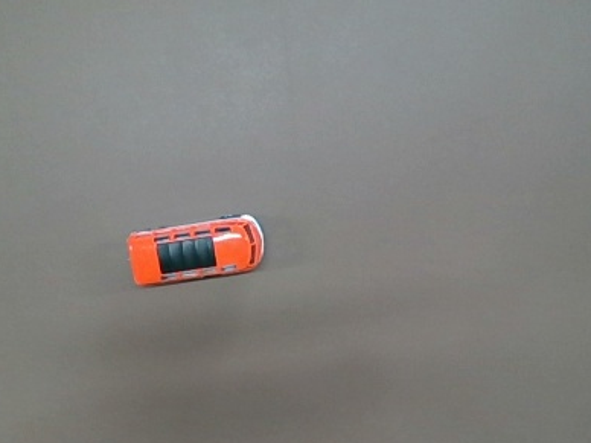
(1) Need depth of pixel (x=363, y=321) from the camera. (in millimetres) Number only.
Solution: 584
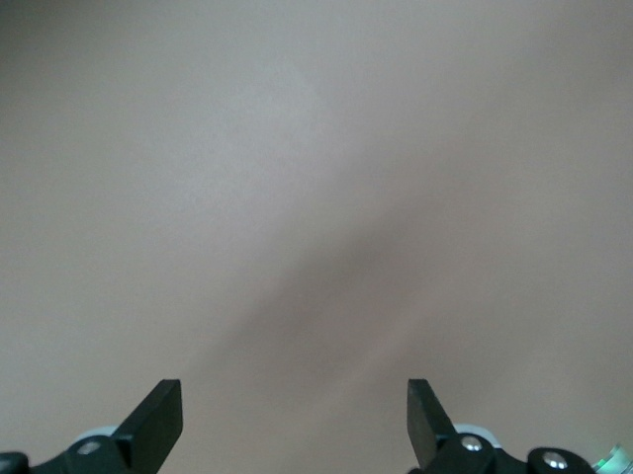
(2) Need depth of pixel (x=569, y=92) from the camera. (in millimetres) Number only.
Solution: 452
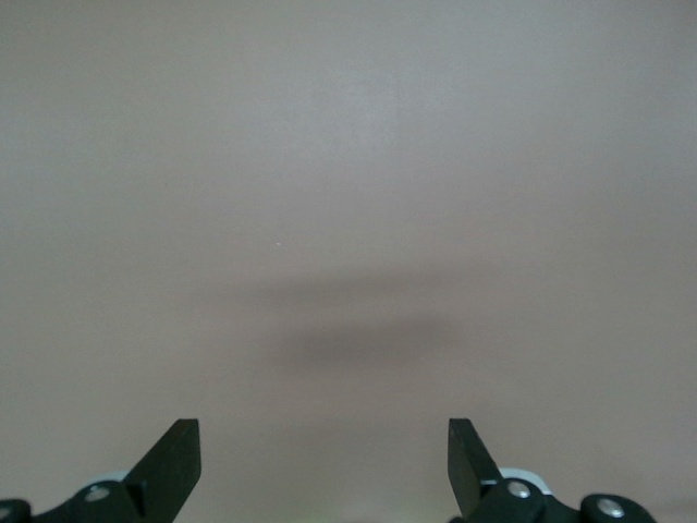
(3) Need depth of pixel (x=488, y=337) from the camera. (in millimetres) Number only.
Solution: 597
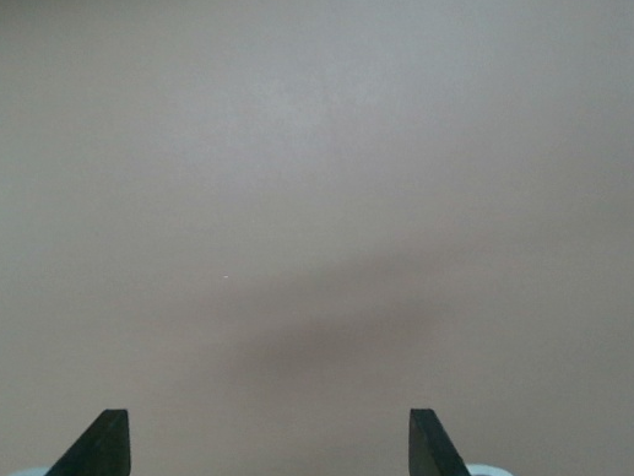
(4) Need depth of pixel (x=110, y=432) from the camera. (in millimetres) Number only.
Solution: 134
